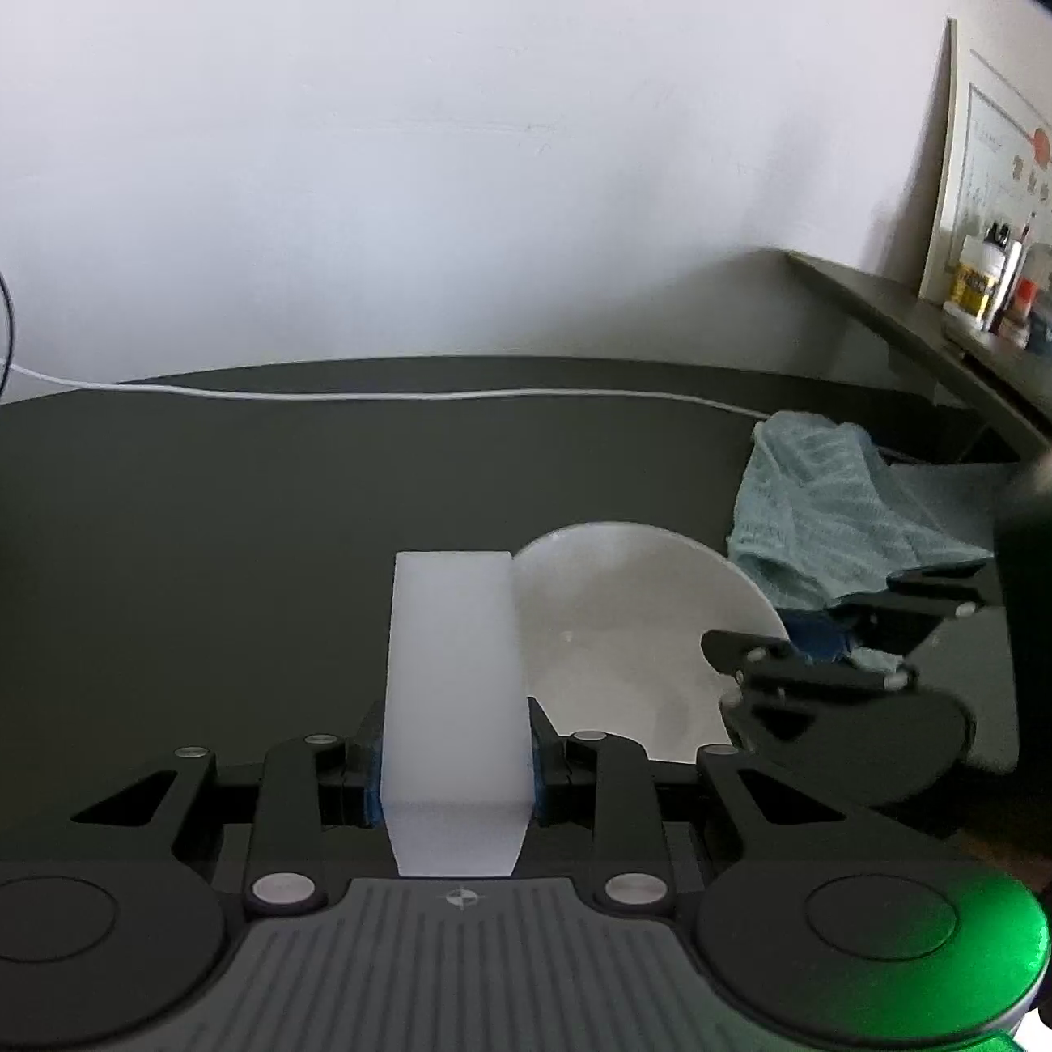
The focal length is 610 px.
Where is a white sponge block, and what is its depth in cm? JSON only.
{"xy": [453, 689], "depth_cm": 12.3}
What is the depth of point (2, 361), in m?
0.371
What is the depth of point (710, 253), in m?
0.430
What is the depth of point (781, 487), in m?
0.346
